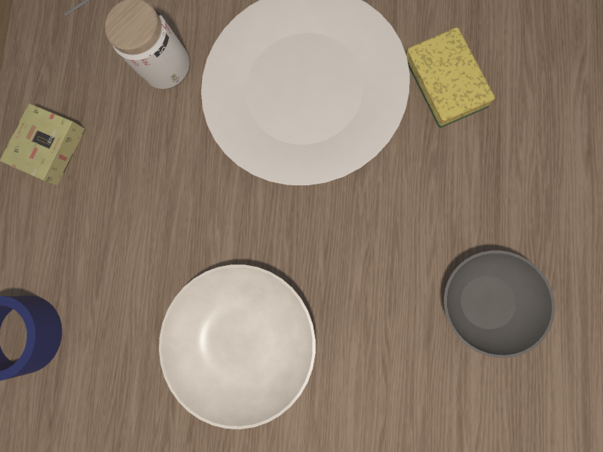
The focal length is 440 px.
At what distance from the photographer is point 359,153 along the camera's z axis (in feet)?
1.76

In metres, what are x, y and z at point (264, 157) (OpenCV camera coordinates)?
(-0.045, -0.086, 0.552)

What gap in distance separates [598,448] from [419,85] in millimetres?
451

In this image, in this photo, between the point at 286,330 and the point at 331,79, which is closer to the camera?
the point at 286,330

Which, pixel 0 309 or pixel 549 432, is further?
pixel 0 309

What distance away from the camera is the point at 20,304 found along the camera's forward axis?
52.3 cm

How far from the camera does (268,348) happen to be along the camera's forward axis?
526 mm

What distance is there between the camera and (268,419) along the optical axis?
18.95 inches

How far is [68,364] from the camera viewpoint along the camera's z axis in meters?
0.56

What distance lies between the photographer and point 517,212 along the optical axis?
0.52 m

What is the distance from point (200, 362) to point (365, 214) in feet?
0.87

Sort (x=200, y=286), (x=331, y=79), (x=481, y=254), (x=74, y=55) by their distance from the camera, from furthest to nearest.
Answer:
(x=74, y=55), (x=331, y=79), (x=200, y=286), (x=481, y=254)

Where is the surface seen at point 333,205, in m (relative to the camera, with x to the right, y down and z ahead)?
(0.039, -0.025, 0.545)

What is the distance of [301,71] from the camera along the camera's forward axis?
0.57 m

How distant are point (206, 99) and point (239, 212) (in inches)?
5.99

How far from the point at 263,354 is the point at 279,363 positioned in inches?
0.85

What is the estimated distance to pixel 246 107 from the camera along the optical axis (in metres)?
0.57
